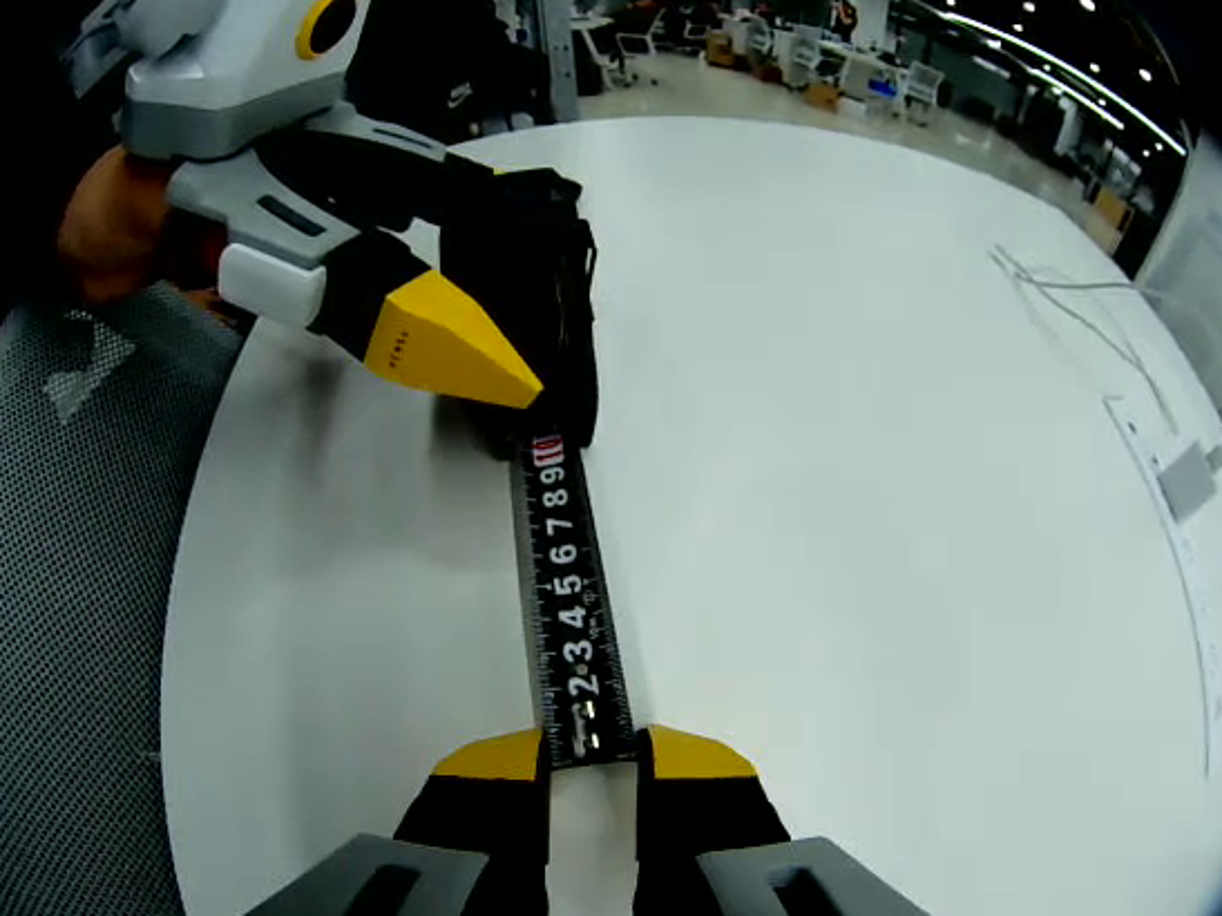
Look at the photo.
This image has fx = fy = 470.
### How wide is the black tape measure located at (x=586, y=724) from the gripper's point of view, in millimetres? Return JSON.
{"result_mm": 22}

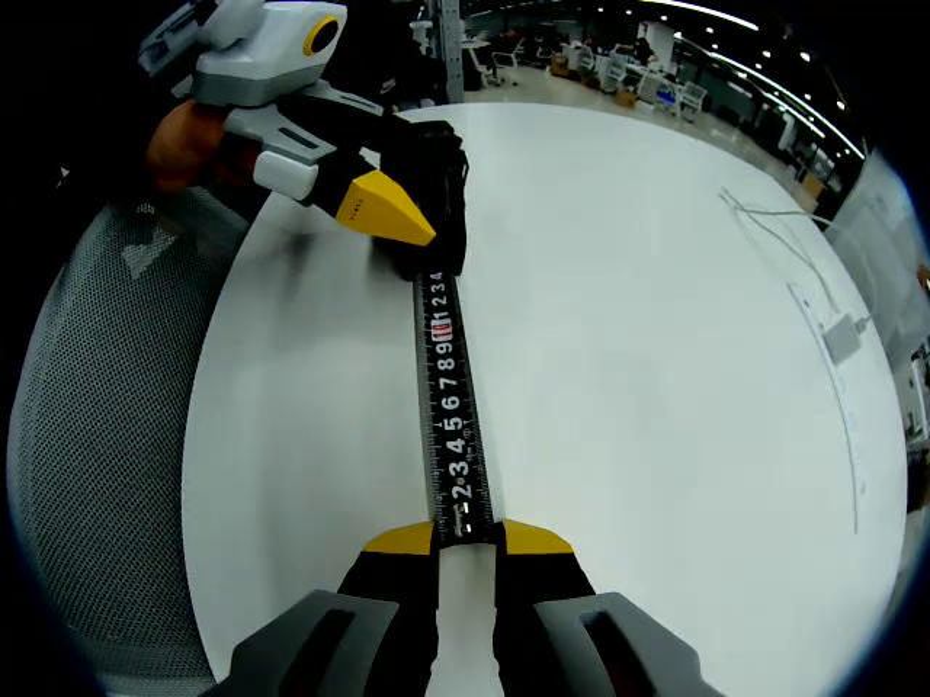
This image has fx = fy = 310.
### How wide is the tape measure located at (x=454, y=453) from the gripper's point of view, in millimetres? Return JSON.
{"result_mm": 23}

